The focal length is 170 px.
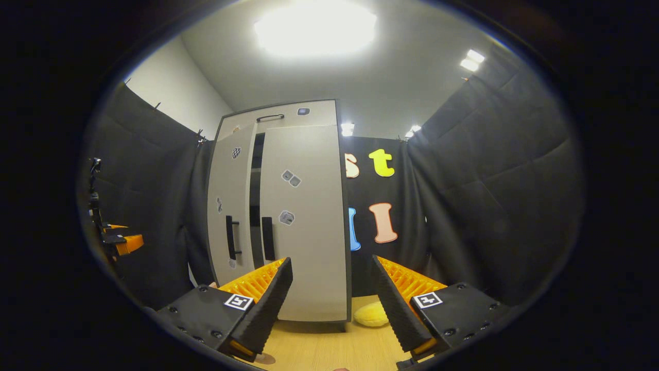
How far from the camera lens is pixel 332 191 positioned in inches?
18.90

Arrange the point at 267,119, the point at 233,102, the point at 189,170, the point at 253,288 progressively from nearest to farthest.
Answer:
1. the point at 253,288
2. the point at 267,119
3. the point at 189,170
4. the point at 233,102

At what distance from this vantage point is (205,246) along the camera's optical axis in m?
0.841

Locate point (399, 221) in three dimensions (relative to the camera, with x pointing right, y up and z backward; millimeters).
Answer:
(500, -261, -1078)

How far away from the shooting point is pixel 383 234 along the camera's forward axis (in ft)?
3.379

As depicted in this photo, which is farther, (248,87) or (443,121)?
(248,87)

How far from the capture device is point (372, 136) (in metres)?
1.397

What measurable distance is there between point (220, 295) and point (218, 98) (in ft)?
10.256

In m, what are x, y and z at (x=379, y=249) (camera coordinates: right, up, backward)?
(0.336, -0.456, -1.001)

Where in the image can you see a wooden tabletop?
(330, 350)

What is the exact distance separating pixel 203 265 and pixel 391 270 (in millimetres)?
1272

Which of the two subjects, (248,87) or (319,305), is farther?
(248,87)

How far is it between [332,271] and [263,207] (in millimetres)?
295

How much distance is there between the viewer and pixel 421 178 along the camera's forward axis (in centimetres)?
110.6

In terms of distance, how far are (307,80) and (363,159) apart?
5.633ft

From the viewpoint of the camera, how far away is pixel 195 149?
3.620 ft

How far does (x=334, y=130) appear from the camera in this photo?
53.3cm

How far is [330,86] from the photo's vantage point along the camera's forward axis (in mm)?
1938
